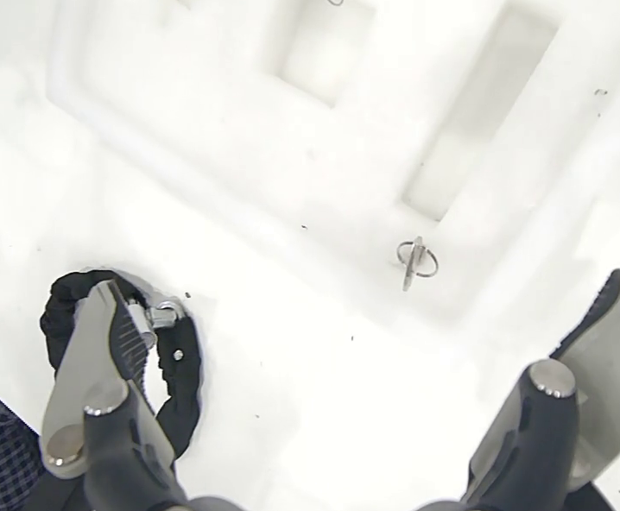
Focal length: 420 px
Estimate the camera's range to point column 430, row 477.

26.3 cm

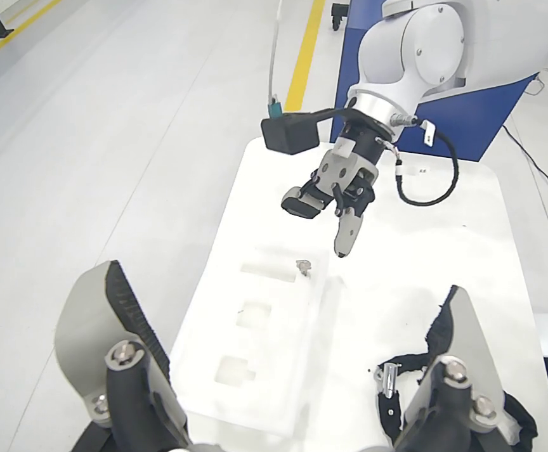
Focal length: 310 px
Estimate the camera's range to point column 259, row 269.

52.4 cm

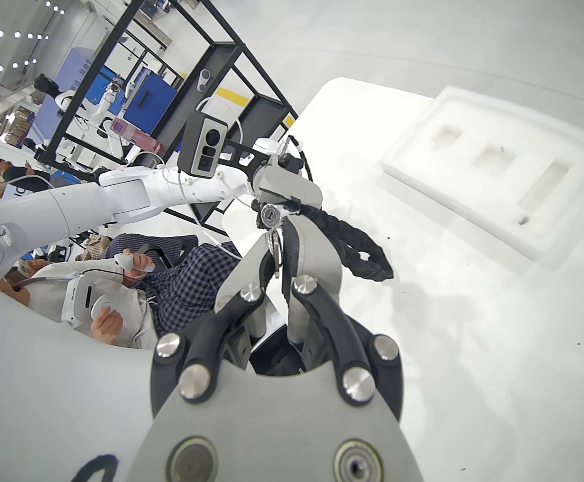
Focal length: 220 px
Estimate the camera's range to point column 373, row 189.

48.5 cm

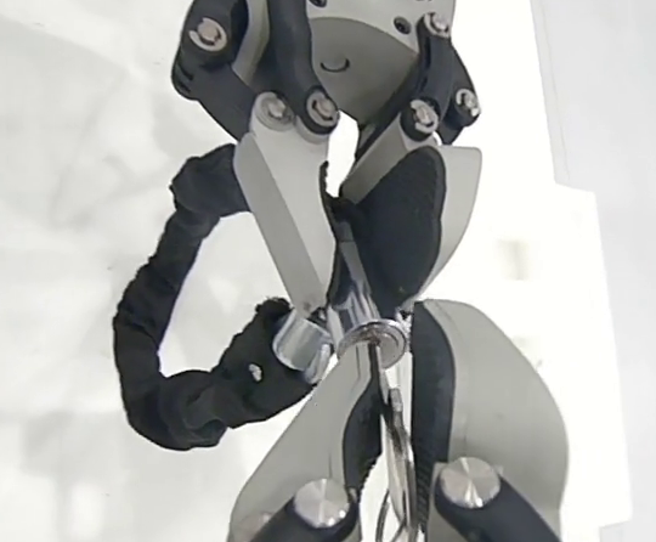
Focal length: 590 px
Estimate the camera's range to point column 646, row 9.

169.1 cm

